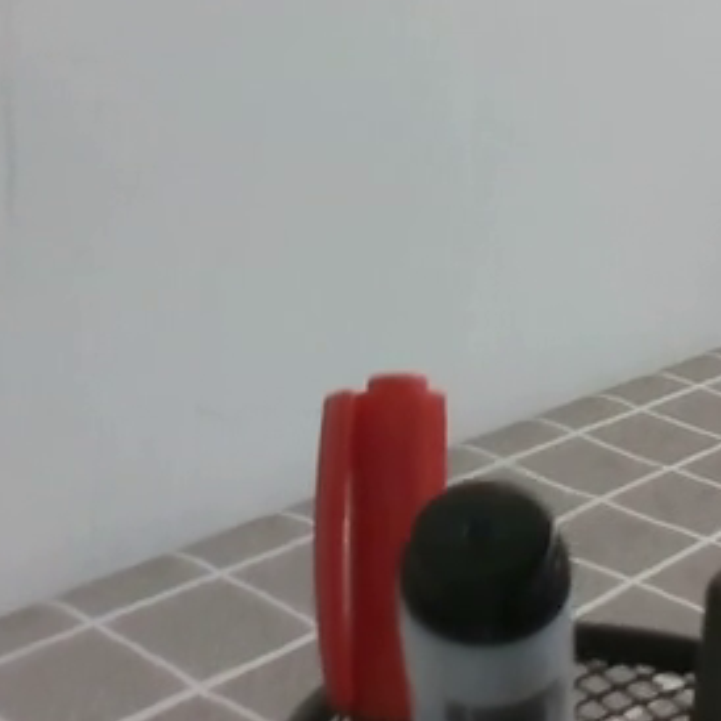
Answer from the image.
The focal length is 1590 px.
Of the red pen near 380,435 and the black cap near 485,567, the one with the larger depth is the red pen.
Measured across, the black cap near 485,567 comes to 1.4 cm.
